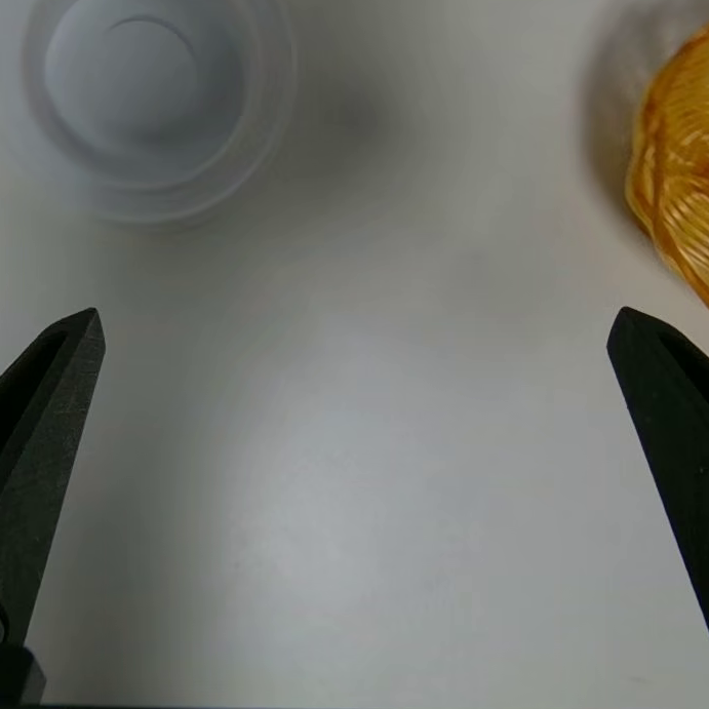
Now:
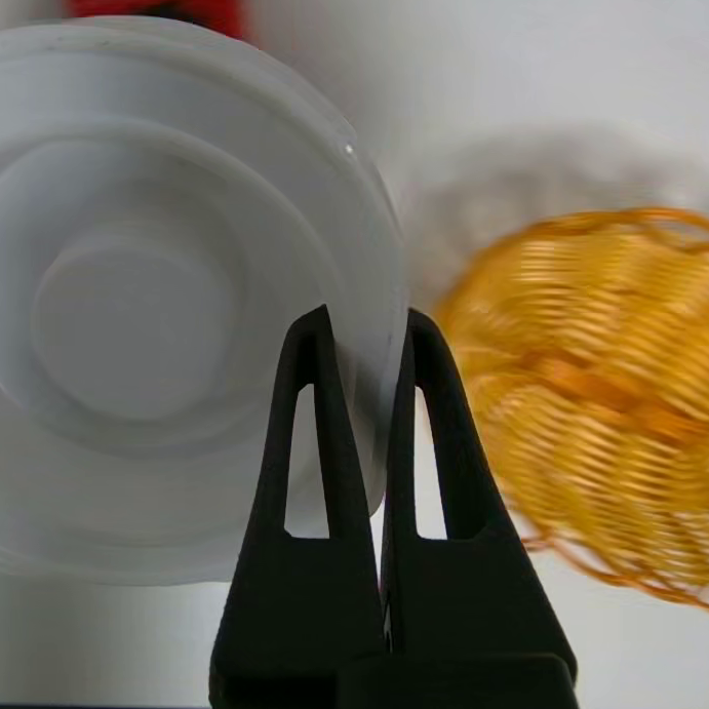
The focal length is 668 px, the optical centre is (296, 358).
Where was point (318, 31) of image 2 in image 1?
out of view
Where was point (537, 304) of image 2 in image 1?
out of view
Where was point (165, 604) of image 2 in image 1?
[318, 364]
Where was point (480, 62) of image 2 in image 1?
out of view
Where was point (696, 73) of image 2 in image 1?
out of view
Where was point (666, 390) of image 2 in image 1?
out of view
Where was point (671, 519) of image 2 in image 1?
out of view
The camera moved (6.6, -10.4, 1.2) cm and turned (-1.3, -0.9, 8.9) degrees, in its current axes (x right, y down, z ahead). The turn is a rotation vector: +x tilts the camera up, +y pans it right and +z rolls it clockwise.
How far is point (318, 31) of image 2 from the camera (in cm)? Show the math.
In image 1: out of view, so can't triangulate
Depth ≈ 23.3 cm
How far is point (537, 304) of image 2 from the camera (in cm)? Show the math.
In image 1: out of view, so can't triangulate
Depth ≈ 23.7 cm
